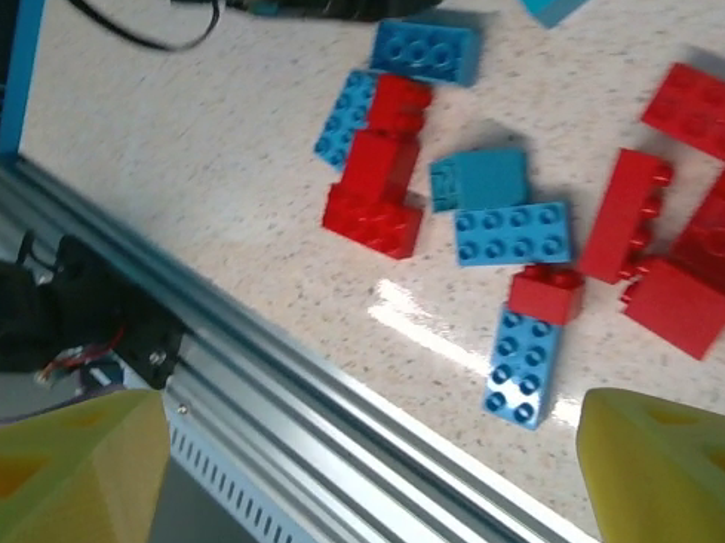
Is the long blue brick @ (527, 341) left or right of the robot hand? right
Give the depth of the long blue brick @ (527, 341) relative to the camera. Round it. 0.31m
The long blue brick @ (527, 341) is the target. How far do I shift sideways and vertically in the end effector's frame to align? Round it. 0.09m to the right and 0.13m down
